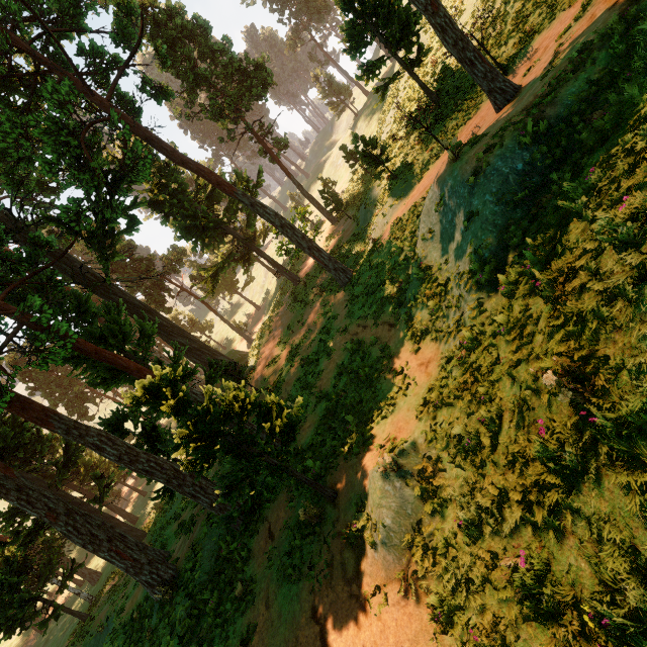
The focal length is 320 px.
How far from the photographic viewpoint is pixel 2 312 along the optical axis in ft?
33.0

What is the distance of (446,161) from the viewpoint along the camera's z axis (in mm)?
10578

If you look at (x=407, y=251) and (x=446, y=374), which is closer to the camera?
(x=446, y=374)

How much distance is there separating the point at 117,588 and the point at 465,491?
93.5 ft

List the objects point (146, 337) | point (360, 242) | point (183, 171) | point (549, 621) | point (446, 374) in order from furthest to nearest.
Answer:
point (183, 171)
point (360, 242)
point (146, 337)
point (446, 374)
point (549, 621)

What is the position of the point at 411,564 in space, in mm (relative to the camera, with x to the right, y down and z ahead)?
(1771, 4827, 6477)

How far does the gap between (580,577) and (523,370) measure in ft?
9.15

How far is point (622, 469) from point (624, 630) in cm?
157

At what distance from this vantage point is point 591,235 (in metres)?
4.41

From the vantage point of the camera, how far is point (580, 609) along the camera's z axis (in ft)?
12.9

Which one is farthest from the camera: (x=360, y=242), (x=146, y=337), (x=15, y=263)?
(x=360, y=242)

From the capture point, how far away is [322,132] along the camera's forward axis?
7869 cm

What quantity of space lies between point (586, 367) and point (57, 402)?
55017 mm

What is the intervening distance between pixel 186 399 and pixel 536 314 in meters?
7.51

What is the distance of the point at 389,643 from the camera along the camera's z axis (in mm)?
5984

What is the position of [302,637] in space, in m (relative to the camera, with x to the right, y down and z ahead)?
(-0.47, 7.11, 7.33)

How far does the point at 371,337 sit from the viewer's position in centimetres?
1321

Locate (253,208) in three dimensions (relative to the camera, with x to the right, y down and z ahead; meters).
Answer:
(-4.24, -6.93, 19.53)

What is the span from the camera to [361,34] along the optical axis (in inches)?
706

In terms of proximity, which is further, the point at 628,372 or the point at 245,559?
the point at 245,559

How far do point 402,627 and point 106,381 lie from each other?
54.4 ft

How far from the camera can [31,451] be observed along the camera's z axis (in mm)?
25641

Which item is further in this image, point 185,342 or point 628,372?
point 185,342
